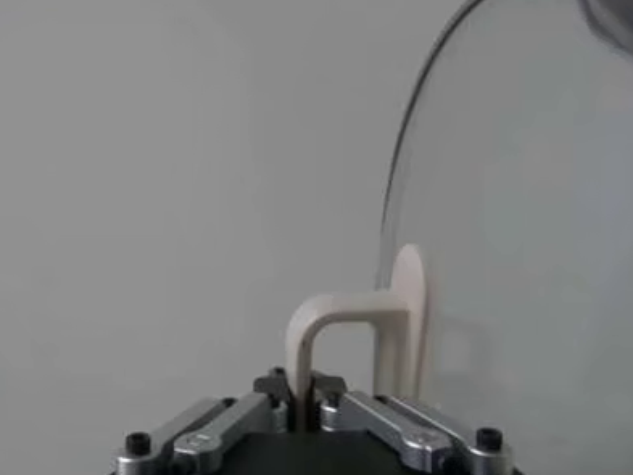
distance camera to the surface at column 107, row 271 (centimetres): 58.8
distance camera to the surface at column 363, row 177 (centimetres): 56.0
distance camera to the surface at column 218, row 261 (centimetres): 58.3
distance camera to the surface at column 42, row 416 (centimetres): 63.3
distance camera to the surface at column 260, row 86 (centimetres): 54.0
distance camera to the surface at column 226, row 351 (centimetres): 60.8
